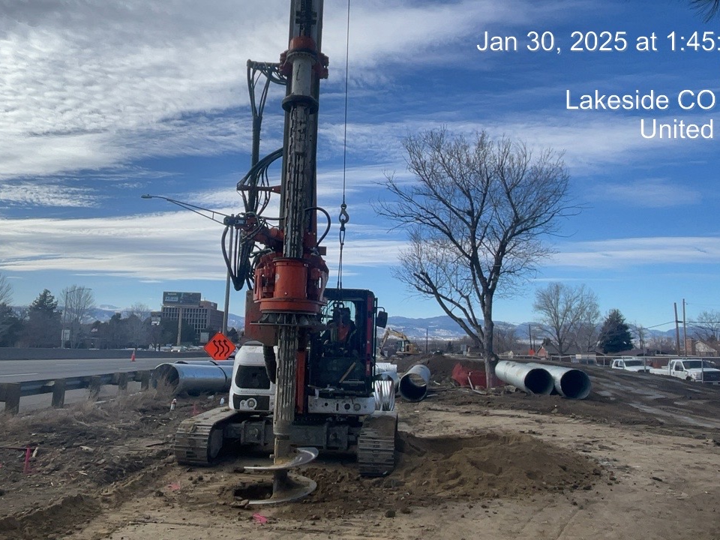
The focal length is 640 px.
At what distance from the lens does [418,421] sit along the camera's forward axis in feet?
54.9

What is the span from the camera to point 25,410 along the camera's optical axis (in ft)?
43.2

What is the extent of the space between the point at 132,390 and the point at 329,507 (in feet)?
43.9

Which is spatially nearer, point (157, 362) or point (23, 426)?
point (23, 426)

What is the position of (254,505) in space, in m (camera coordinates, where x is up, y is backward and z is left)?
(-2.57, -6.92, 1.15)

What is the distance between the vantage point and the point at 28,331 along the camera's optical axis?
229 ft

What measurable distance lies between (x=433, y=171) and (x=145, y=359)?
103 feet

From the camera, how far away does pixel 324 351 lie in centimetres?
984

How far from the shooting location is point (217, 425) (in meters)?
9.31

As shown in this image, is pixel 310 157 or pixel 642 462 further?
pixel 642 462

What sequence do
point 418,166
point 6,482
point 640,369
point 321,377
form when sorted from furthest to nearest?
point 640,369 → point 418,166 → point 321,377 → point 6,482

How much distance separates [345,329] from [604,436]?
743 centimetres

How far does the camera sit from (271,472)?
839 centimetres

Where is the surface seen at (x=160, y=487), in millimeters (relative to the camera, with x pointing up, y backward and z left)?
(-2726, -7914, 2502)

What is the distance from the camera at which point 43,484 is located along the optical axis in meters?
7.38

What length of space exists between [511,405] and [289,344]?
14.4 m

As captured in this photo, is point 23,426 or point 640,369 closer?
point 23,426

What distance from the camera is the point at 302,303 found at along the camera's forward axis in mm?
7317

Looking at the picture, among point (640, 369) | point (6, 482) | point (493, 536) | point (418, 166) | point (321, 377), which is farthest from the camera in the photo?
point (640, 369)

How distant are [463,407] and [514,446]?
1067 cm

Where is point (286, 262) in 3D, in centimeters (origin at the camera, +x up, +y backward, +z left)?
(8, -740, 86)

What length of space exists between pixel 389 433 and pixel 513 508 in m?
2.07

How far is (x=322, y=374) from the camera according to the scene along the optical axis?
30.2 ft
